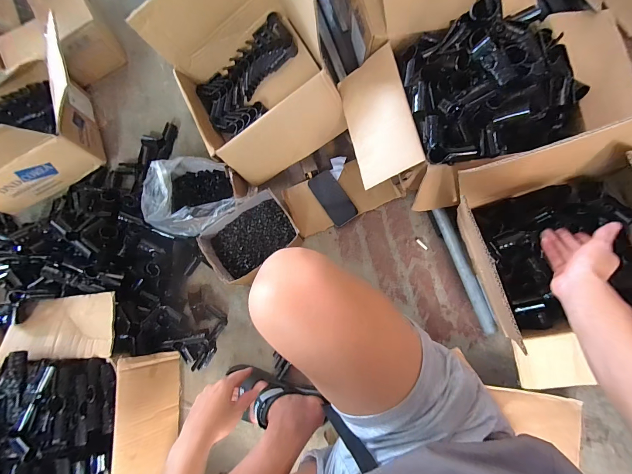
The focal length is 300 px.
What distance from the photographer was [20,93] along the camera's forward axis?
2.585 ft

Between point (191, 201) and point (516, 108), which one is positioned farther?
point (191, 201)

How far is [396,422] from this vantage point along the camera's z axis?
370 mm

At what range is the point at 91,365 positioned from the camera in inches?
24.20

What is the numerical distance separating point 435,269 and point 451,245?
0.09m

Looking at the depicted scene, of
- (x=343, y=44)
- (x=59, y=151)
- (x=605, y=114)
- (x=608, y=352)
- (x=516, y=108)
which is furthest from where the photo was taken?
(x=343, y=44)

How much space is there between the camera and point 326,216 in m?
0.77

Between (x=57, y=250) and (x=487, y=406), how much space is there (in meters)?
0.94

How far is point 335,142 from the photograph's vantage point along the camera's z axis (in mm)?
793

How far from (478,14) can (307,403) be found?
0.80m

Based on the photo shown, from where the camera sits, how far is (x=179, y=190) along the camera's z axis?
0.76 m

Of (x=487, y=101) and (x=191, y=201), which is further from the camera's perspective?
(x=191, y=201)

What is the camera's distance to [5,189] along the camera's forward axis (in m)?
0.75

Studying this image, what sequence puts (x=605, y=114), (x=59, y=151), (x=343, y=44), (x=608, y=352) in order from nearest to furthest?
(x=608, y=352) < (x=605, y=114) < (x=59, y=151) < (x=343, y=44)

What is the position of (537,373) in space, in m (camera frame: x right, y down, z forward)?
(0.438, 0.270, 0.587)

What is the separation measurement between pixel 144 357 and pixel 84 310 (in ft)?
0.55

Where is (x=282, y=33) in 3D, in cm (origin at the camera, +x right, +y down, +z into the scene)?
(-8.5, -51.1, 74.2)

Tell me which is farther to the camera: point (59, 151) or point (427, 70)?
point (59, 151)

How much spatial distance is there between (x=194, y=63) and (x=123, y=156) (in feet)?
1.10

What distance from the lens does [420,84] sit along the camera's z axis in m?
0.55

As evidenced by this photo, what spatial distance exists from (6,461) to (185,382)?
0.34m

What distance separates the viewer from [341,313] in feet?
1.03

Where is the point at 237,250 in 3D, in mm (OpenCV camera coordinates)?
(-195, 34, 733)
